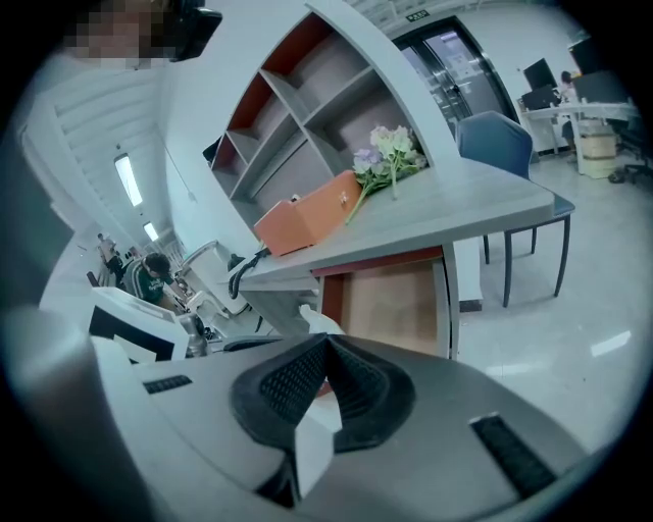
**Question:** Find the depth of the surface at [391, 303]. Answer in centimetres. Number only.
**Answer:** 23.3

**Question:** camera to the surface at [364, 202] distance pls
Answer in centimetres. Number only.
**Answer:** 32.4

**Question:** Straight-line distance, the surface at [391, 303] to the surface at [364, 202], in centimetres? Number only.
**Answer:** 21.7

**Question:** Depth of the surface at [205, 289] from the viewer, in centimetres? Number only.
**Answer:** 142.6

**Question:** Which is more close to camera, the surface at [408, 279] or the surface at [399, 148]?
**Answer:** surface at [408, 279]

